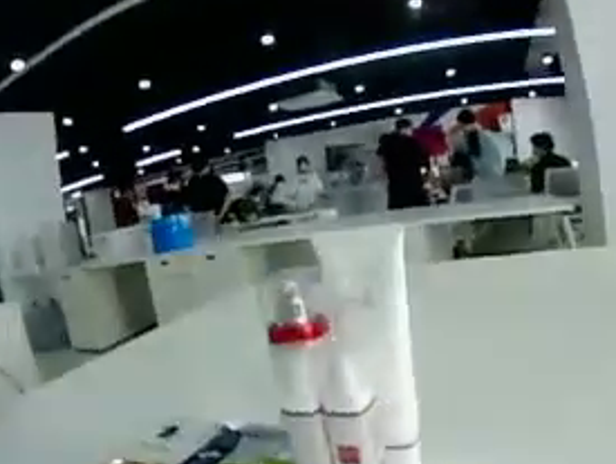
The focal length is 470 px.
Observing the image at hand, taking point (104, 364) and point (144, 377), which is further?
point (104, 364)

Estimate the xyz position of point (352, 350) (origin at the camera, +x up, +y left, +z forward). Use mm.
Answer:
(-75, -28, 288)

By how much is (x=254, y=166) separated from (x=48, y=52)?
105.90 inches

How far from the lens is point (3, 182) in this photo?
4112mm

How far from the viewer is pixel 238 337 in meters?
0.783

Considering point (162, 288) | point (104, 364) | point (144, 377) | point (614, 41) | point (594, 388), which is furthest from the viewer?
point (162, 288)

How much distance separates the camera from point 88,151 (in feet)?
18.756

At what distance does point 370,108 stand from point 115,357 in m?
4.835

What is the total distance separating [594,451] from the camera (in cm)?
27.2

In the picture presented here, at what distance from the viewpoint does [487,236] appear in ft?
10.659

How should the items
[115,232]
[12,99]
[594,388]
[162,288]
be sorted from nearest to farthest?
[594,388] → [162,288] → [115,232] → [12,99]

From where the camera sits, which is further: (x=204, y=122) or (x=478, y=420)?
(x=204, y=122)

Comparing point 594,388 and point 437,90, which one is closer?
point 594,388

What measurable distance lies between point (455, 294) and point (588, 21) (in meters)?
2.303

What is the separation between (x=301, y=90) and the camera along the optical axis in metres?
5.193

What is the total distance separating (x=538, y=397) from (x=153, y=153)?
19.527 feet

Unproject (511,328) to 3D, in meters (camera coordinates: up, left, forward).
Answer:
(-0.126, -0.273, 0.579)

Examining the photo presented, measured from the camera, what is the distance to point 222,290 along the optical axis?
3027 millimetres

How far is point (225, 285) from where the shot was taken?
9.907ft

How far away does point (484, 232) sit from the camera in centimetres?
325.1

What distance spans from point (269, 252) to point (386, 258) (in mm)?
2955

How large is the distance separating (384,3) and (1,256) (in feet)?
14.537

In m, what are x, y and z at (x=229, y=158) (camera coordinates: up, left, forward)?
(0.878, 0.924, 5.452)
